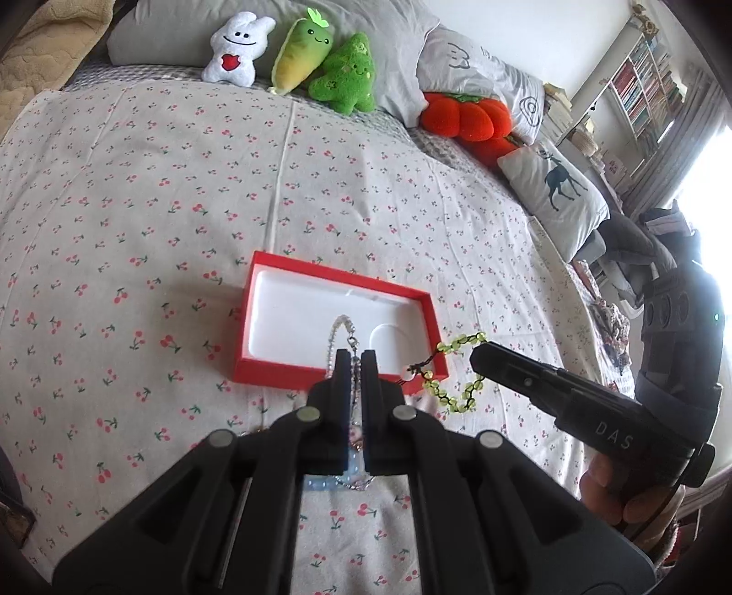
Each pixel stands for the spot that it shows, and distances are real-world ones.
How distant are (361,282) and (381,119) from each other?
59.1cm

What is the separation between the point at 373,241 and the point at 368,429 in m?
0.293

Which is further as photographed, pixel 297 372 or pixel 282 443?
pixel 297 372

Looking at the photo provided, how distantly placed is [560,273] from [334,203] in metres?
0.557

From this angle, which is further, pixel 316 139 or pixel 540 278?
pixel 540 278

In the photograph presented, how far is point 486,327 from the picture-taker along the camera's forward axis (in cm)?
38.2

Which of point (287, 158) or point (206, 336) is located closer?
point (206, 336)

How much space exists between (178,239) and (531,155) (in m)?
0.987

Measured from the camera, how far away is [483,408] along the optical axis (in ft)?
0.967

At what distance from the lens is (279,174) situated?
1.146 ft

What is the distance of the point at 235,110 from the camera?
1.095 feet

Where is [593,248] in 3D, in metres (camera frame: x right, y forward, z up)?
(0.870, 0.738, 0.146)

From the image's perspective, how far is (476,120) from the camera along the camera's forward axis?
0.679m

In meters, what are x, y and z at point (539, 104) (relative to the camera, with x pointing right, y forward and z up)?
(0.814, 0.834, 0.809)

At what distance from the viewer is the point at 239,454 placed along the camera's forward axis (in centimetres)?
6.4

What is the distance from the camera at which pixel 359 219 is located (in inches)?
14.43

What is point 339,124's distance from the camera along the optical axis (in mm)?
430

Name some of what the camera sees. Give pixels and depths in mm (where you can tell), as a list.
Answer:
- clear bead bracelet (343,321)
- grey pillow (182,32)
- cherry-print sheet (137,182): 237 mm
- red box (256,279): 217 mm
